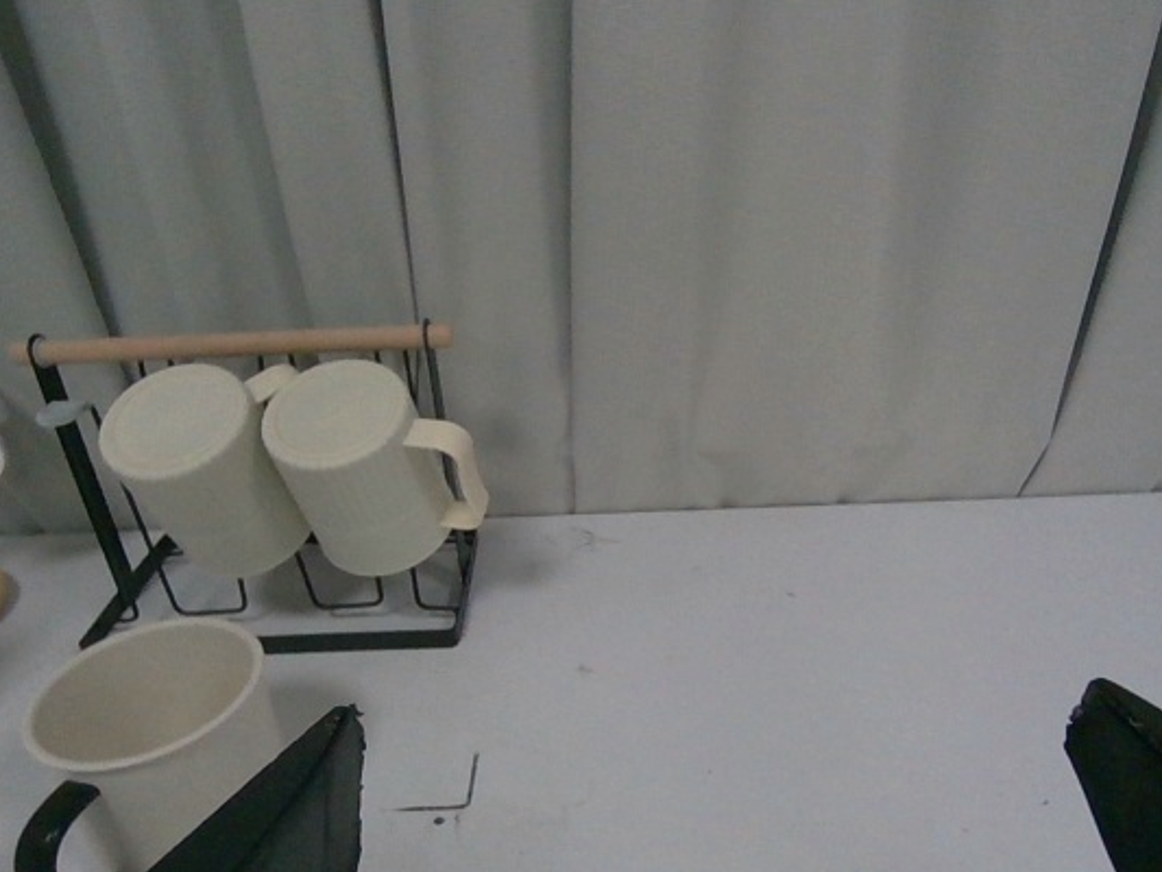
**To reach the cup from the image centre, should the gripper move away from or towards the image's right edge?**
away from

**Which side of the cup would you tap to send it toward the middle of the picture, left or right?**
left

